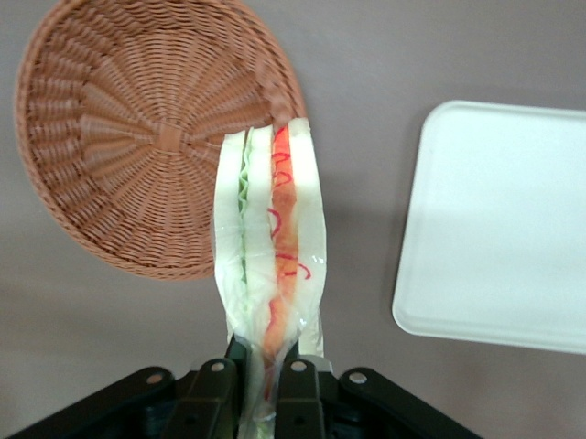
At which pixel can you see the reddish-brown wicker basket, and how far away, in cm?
(120,155), 39.6 centimetres
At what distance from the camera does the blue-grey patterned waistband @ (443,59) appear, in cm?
No blue-grey patterned waistband in this image.
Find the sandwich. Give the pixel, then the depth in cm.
(271,248), 15.1 centimetres
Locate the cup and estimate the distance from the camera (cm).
Cup not visible.
